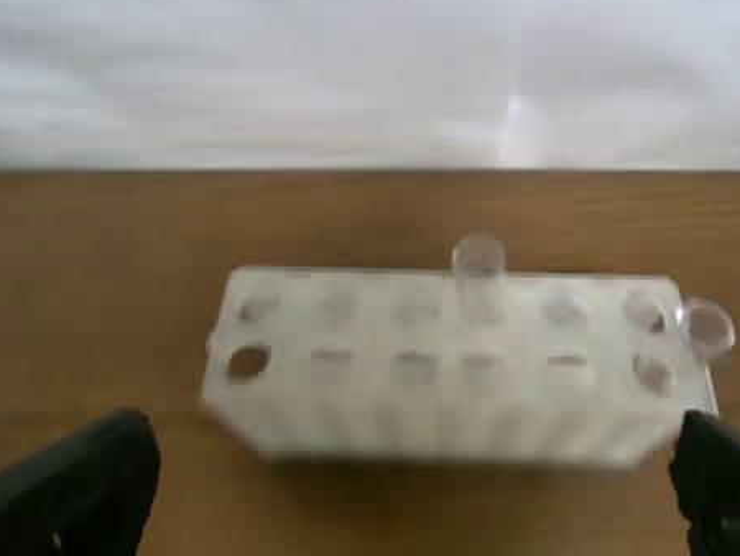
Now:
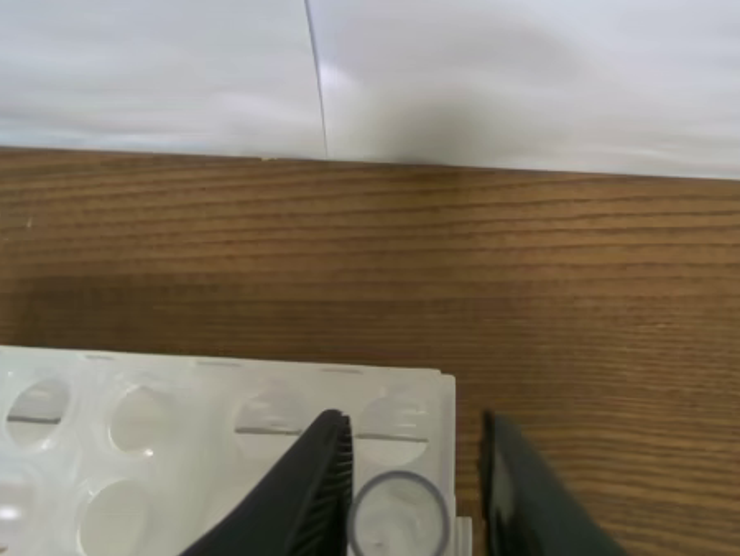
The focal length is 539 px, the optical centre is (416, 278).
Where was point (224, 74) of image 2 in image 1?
[438, 105]
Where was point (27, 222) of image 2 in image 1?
[283, 219]
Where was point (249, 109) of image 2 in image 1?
[448, 130]
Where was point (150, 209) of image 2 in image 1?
[371, 208]
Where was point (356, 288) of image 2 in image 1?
[535, 259]
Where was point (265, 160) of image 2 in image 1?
[449, 170]
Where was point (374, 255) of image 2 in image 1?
[544, 235]
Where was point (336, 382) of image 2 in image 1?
[602, 279]
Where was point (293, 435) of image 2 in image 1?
[583, 308]
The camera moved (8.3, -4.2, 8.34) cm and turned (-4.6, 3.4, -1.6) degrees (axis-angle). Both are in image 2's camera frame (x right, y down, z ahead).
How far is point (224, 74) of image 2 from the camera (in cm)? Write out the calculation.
Same point in image 1: (438, 105)
Lens distortion: small
With the camera's turn undone = (438, 105) rotated by (4.6, -3.4, 1.6) degrees = (412, 56)
Disparity in x = 412 - 224 = 188 px
Pixels from centre = 412 - 416 = -4 px
Depth = (focal length × move right - pixels from centre × move ahead) / disparity = (539 × 8.3 - (-4) × 8.34) / 188 = (4473.7 - (-33.36)) / 188 = 4507.06 / 188 = 24.0 cm
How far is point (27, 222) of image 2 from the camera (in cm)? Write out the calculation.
Same point in image 1: (283, 219)
Lens distortion: small
With the camera's turn undone = (283, 219) rotated by (4.6, -3.4, 1.6) degrees = (249, 169)
Disparity in x = 249 - 27 = 222 px
Pixels from centre = 249 - 416 = -167 px
Depth = (focal length × move right - pixels from centre × move ahead) / disparity = (539 × 8.3 - (-167) × 8.34) / 222 = (4473.7 - (-1392.78)) / 222 = 5866.48 / 222 = 26.4 cm
